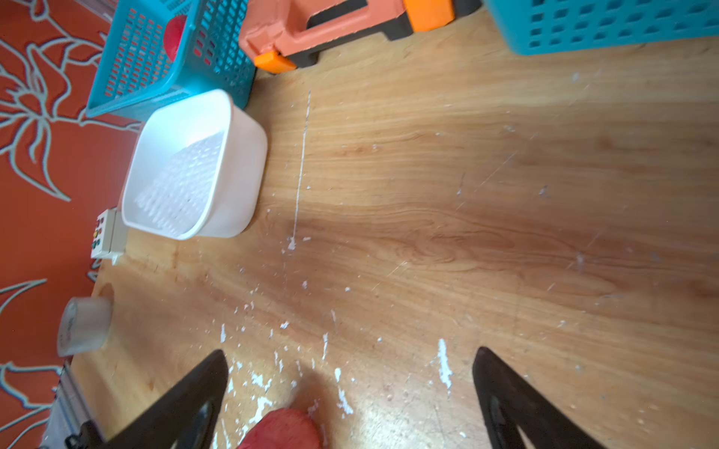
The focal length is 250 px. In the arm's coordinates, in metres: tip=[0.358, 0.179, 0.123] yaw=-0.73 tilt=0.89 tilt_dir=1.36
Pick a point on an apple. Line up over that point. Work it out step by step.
Apple: pixel (280, 429)
Where the gripper would land: (430, 330)
Gap right in the picture ≈ -0.118 m
Gap up in the picture ≈ -0.076 m
Picture right, in the arm's axes = (cos(yaw), sin(yaw)) = (cos(-0.73), sin(-0.73)) = (0.745, -0.667)
Picture up, in the arm's axes = (-sin(yaw), cos(yaw)) = (0.667, 0.745)
Move = gap right × picture right + gap up × picture up = -0.118 × (0.745, -0.667) + (-0.076) × (0.667, 0.745) = (-0.139, 0.022) m
Target = tip + move = (0.358, 0.179) + (-0.139, 0.022) = (0.219, 0.201) m
Distance to move = √((-0.139)² + 0.022²) = 0.141 m
Lined up before the move (within 0.02 m)? 0.141 ≥ 0.02, so no
